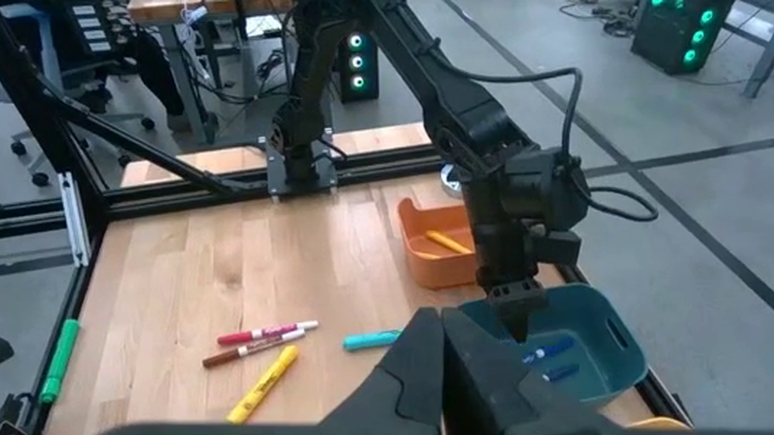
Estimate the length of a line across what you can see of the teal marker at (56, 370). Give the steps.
Physical size ~ 11.8 cm
Endpoints: (46, 402), (74, 320)
Apparent size = sqrt((74 - 46)**2 + (402 - 320)**2) = 87 px
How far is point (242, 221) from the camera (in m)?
0.811
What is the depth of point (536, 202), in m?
0.435
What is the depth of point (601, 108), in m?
2.760
